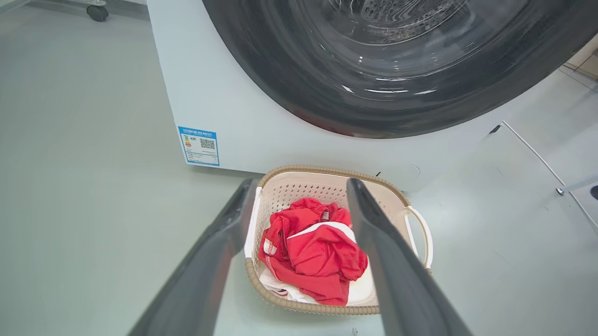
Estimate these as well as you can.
<question>Along the viewing direction, how far away is point column 438, row 34?</question>
<answer>33.0cm</answer>
<question>camera to point column 449, row 187 distance pls</question>
<answer>77.8cm</answer>
<question>Range to point column 130, row 267?</question>
<answer>42.2cm</answer>
<question>What's the depth of point column 469, row 277 in this frame?</question>
<answer>59.7cm</answer>
<question>I need to know if point column 514, row 285 is closer than 100cm to the camera.</question>
<answer>yes</answer>
<question>Camera distance of point column 401, row 142?</question>
<answer>47.2cm</answer>
<question>Looking at this photo, what's the depth of point column 148, row 84?</question>
<answer>71.5cm</answer>
